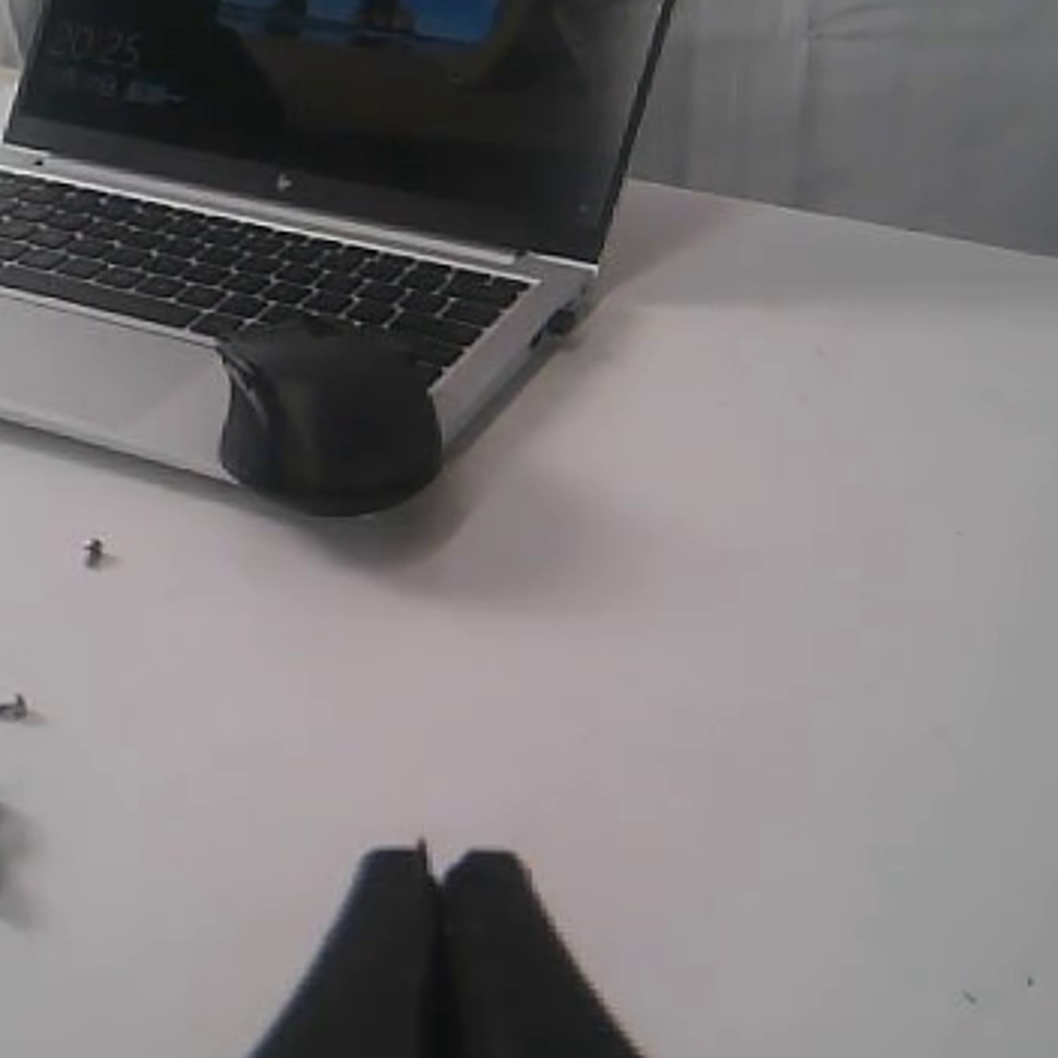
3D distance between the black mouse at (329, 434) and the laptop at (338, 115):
25.2 cm
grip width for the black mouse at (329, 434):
6.5 cm
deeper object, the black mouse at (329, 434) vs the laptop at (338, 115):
the laptop
